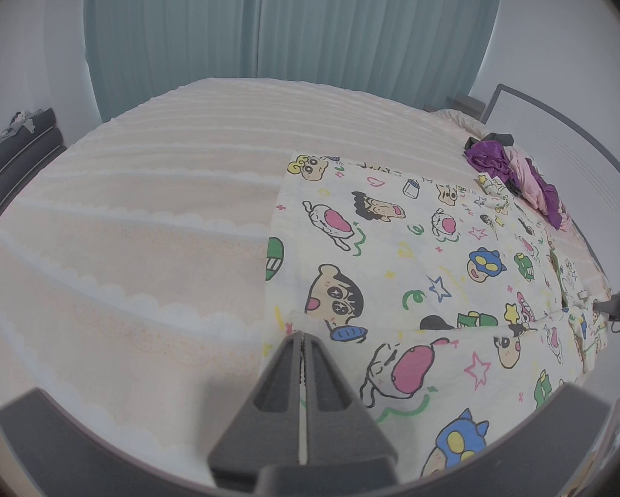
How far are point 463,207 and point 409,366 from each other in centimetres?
24.8

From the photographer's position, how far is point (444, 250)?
0.550 feet

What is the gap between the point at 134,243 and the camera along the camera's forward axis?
0.392ft

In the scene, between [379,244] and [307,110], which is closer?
[379,244]

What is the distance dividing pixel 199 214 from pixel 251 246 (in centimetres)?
6.1

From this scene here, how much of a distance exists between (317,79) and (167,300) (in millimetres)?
1537

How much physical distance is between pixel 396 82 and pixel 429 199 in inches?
59.29

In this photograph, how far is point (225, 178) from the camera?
186 mm

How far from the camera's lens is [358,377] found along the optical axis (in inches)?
3.08

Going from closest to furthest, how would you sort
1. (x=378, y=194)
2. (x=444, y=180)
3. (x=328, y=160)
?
(x=378, y=194) → (x=328, y=160) → (x=444, y=180)

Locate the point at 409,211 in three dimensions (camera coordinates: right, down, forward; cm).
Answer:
(11.0, -4.0, 19.8)

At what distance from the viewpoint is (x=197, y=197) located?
162 millimetres

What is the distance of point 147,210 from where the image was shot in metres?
0.142

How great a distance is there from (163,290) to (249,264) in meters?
0.061

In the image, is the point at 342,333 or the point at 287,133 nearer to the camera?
the point at 342,333

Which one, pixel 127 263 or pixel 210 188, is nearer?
pixel 127 263

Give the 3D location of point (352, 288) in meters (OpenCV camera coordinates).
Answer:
(0.028, 0.027, 0.127)

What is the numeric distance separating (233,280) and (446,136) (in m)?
0.827

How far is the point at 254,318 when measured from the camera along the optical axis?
0.107m

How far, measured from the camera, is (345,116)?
1.376 ft

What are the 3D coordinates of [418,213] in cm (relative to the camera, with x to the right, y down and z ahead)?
(12.3, -3.8, 19.9)

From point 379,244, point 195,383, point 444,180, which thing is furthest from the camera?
point 444,180

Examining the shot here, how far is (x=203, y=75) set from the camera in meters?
0.918
